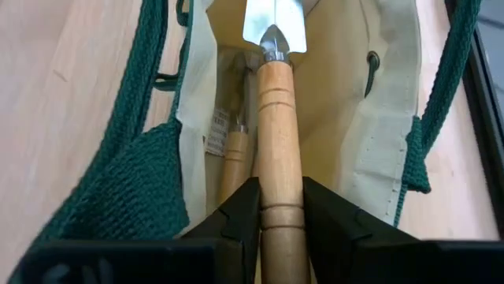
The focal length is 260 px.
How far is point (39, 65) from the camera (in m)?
0.196
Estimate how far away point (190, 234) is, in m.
0.060
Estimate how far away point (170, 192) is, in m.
0.083
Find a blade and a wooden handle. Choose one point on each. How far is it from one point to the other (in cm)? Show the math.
Blade: pixel (273, 27), depth ≈ 12.2 cm
Wooden handle: pixel (284, 255), depth ≈ 8.1 cm
Gap across the image ≈ 9.1 cm
Depth gap = 12.2 - 8.1 = 4.1 cm
Distance = sqrt(gap across the image^2 + depth gap^2) = sqrt(9.1^2 + 4.1^2) = 10.0 cm
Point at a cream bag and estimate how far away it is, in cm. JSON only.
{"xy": [350, 154], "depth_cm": 10.0}
